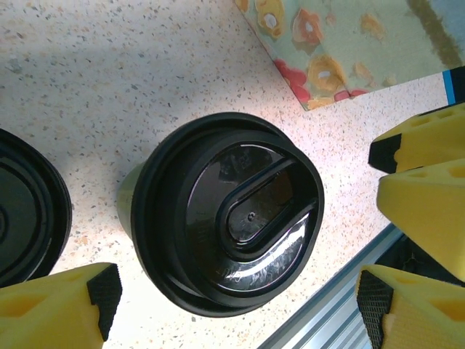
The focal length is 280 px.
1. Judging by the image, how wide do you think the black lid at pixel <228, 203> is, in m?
0.082 meters
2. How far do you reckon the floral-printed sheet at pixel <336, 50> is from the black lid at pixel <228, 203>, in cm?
19.6 centimeters
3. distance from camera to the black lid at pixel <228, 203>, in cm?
11.3 centimeters
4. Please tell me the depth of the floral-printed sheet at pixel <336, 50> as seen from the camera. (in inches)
9.5 inches
